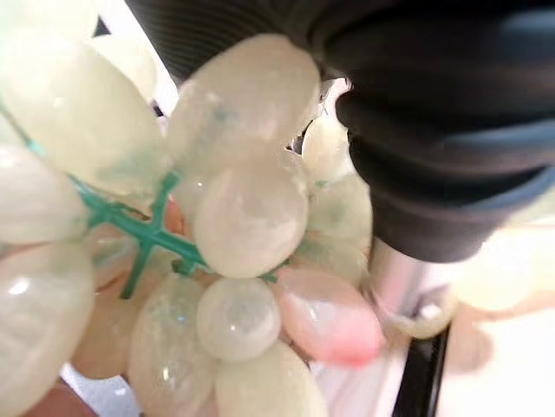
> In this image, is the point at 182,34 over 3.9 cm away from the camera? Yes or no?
Yes
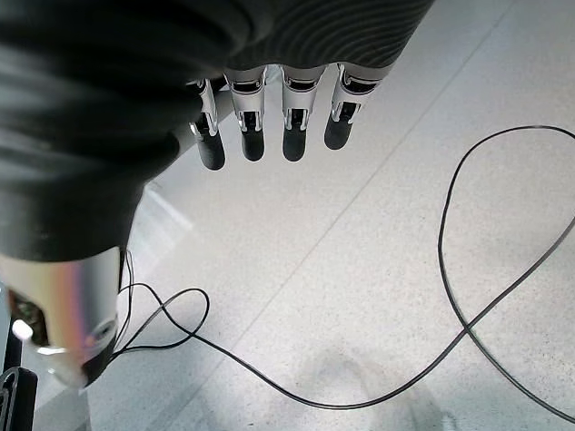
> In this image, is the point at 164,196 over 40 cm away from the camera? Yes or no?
Yes
